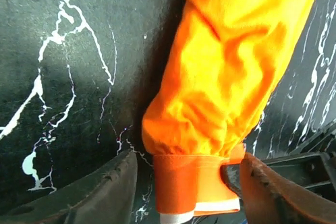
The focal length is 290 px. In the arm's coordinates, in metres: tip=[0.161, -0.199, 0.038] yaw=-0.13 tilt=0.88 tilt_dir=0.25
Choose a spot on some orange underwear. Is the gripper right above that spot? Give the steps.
Orange underwear: at (235, 59)
Going straight down, the gripper lands at: (177, 151)
Offset right in the picture ≈ 0.036 m
Offset up in the picture ≈ 0.042 m
Picture right, in the arm's axes = (cos(yaw), sin(yaw)) = (cos(-0.13), sin(-0.13)) = (0.992, -0.130)
Picture up, in the arm's axes = (-sin(yaw), cos(yaw)) = (0.130, 0.992)
Move = offset right * picture right + offset up * picture up = 0.036 * (0.992, -0.130) + 0.042 * (0.130, 0.992) = (0.041, 0.037) m
Goal = tip + move = (0.161, -0.199) + (0.041, 0.037) = (0.202, -0.162) m
Distance to move = sqrt(0.041^2 + 0.037^2) = 0.055 m
Lined up (within 0.02 m)? 0.055 >= 0.02, so no
